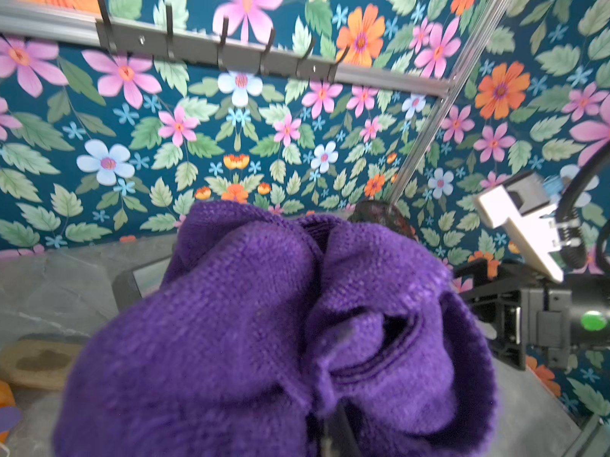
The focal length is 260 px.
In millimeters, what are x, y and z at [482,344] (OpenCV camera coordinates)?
(52, 32, 74)

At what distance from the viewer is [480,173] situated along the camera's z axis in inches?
28.51

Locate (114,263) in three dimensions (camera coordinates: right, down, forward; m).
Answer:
(-0.408, 0.071, 0.556)

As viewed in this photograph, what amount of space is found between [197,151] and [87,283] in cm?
32.9

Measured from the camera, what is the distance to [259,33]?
464 millimetres

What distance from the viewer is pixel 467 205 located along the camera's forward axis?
76.4cm

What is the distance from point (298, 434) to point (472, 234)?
869 millimetres

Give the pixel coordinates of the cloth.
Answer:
(273, 336)

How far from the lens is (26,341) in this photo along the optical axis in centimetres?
39.7

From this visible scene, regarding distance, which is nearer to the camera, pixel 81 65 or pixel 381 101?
pixel 81 65

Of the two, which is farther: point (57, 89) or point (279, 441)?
point (57, 89)

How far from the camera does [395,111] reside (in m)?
0.728

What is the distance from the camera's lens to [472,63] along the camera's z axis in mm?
696

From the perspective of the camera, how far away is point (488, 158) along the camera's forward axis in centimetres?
69.9

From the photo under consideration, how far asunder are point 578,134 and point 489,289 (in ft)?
1.978

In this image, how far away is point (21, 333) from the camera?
0.430 metres

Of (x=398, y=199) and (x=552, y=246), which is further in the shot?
(x=398, y=199)

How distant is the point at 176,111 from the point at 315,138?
0.323 metres
